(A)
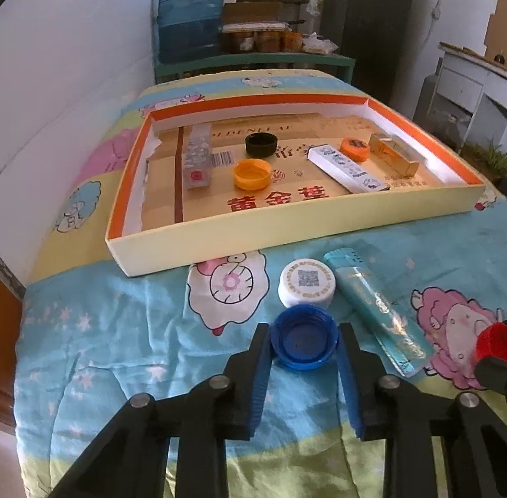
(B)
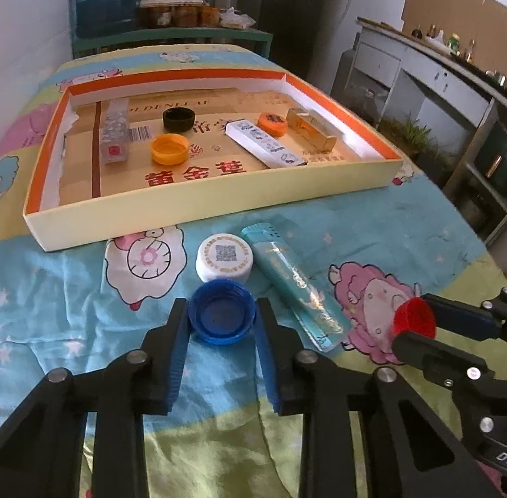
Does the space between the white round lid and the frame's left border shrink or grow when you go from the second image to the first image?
grow
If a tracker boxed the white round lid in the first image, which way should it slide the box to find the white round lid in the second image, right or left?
left
